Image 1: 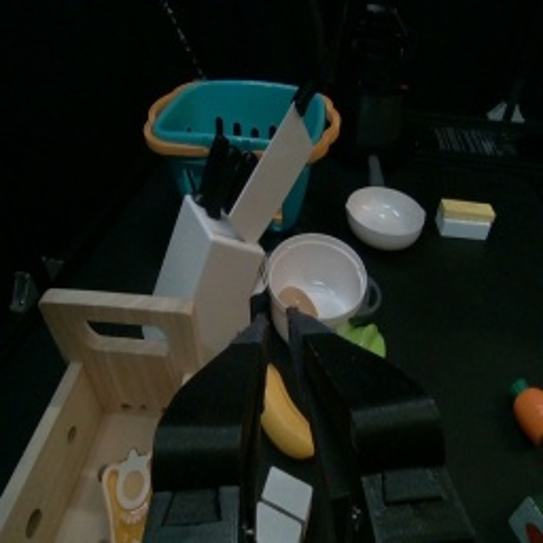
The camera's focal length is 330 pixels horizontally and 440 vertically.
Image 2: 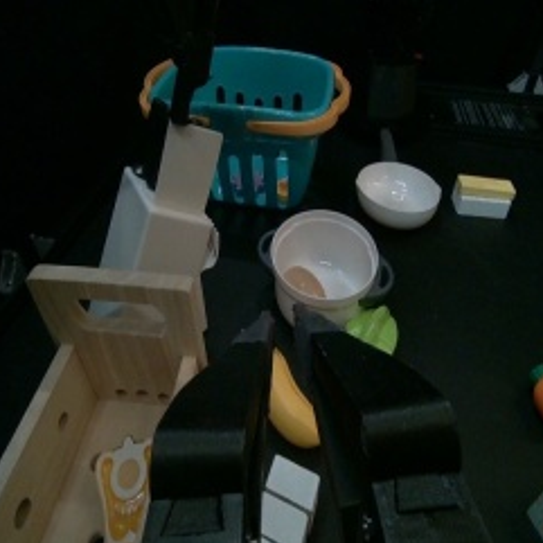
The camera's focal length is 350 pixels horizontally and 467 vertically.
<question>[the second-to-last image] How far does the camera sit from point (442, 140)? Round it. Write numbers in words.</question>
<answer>seventy-two centimetres</answer>
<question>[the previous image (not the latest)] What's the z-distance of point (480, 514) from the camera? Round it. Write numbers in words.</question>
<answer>twenty-eight centimetres</answer>
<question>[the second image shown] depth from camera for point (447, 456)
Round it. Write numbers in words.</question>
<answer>seven centimetres</answer>
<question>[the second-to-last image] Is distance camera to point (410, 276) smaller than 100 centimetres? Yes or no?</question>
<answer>yes</answer>
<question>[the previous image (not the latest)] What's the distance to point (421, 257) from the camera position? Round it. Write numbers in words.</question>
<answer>forty-nine centimetres</answer>
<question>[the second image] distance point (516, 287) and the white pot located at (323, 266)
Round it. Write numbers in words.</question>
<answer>twenty-four centimetres</answer>
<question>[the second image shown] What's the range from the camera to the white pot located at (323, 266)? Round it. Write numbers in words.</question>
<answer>forty-three centimetres</answer>
